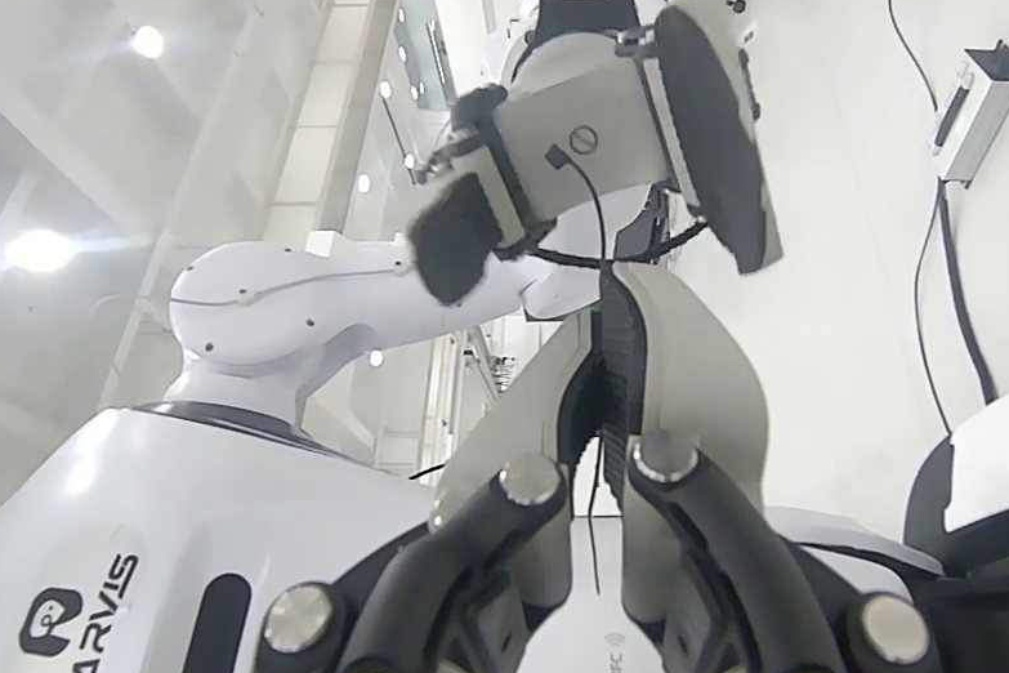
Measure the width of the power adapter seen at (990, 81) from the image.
4.9 in
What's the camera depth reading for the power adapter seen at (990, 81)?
45.4 in
